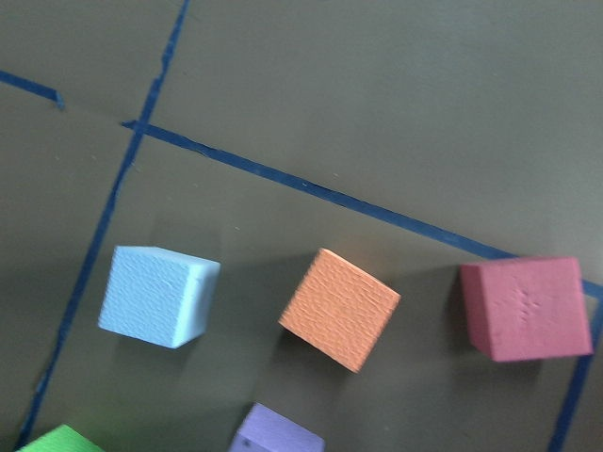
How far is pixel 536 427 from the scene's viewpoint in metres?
0.33

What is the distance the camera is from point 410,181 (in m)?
0.35

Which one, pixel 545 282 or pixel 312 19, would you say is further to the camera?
pixel 312 19

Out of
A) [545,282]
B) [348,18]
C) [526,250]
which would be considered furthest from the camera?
[348,18]

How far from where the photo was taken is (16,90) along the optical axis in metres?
0.40

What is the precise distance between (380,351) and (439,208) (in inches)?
4.82

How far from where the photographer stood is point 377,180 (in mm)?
352

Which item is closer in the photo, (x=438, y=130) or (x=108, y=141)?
(x=438, y=130)

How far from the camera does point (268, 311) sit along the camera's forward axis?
357 millimetres

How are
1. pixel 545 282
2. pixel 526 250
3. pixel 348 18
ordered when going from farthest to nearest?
pixel 348 18 → pixel 526 250 → pixel 545 282

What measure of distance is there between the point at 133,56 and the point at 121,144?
0.08 meters

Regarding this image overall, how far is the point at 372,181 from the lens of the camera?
353 mm

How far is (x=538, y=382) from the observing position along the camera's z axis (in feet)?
1.07

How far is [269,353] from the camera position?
1.163 feet

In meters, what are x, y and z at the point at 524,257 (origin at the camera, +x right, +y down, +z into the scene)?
(0.170, 0.025, 0.333)

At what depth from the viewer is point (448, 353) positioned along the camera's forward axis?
13.24 inches

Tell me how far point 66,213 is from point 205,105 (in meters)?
0.16

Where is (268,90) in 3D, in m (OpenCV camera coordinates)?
(-0.029, -0.113, 0.369)

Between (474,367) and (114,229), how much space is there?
31.7cm

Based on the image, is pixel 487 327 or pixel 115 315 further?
pixel 115 315

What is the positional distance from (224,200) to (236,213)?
1.5 centimetres

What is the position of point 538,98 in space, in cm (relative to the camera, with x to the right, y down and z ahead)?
(18.4, -9.9, 34.0)

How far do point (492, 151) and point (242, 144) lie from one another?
0.662 ft
